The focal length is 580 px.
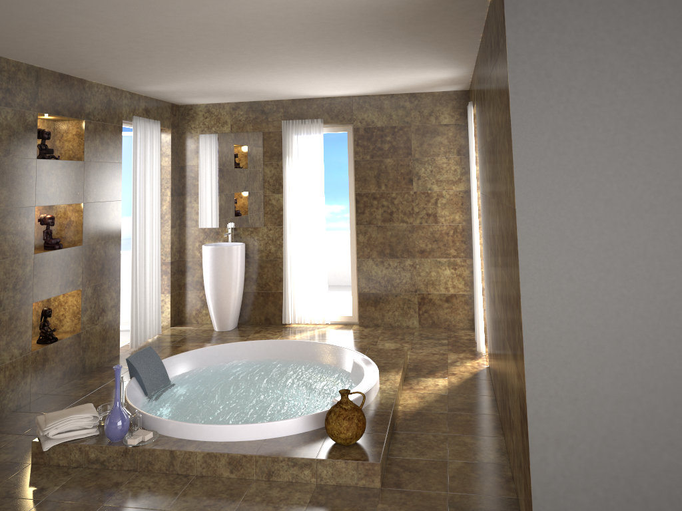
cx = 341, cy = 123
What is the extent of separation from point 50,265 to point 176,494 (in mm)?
2265

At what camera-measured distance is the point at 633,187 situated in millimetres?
2266

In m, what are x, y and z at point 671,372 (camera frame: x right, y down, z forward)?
(1.25, 0.94, 2.18)

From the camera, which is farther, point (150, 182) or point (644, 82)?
point (150, 182)

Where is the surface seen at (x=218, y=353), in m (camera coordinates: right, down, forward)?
(-1.02, 1.92, 4.79)

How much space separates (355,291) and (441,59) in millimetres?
2992

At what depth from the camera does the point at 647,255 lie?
2235 mm

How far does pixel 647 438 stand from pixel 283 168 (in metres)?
4.68

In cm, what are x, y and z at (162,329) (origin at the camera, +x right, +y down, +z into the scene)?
(-193, 224, 625)

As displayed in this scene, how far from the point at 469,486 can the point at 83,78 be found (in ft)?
13.8

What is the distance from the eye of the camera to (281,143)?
6512 millimetres

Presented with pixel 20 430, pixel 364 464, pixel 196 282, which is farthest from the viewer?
pixel 196 282

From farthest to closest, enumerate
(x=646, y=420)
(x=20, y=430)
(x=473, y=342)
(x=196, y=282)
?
(x=196, y=282) > (x=473, y=342) > (x=20, y=430) > (x=646, y=420)

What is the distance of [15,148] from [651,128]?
4065mm

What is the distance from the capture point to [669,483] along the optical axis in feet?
7.04

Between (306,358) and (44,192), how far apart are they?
8.17 ft

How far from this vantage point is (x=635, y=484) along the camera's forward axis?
2167mm

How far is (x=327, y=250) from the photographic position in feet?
29.2

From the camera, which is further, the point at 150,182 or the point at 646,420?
the point at 150,182

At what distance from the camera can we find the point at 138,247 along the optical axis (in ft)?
18.6

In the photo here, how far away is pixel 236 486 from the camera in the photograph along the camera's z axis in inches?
117

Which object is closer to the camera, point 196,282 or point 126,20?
point 126,20

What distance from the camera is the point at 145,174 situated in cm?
586
